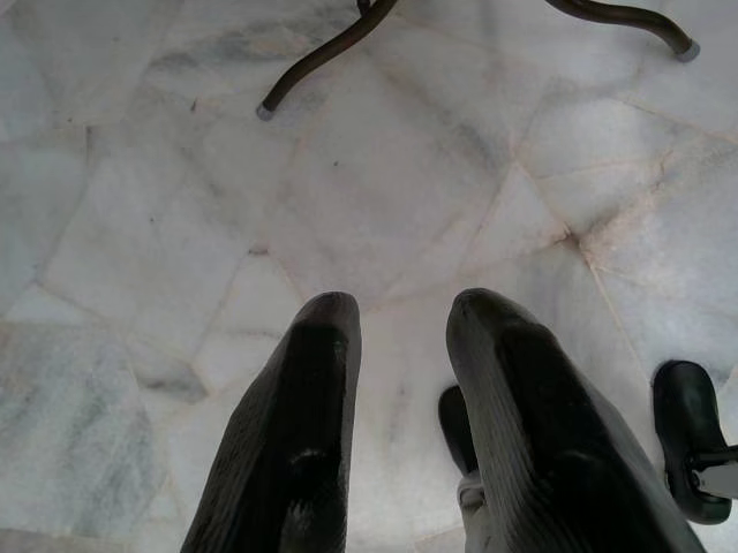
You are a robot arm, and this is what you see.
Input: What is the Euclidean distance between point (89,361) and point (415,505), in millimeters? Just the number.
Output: 557
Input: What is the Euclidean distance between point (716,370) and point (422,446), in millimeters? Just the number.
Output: 399
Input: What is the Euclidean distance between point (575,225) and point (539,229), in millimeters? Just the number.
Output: 51
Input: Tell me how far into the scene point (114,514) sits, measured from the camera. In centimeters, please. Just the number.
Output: 70.9
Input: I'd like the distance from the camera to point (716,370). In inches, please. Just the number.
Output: 24.0
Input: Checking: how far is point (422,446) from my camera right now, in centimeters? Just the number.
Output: 64.6
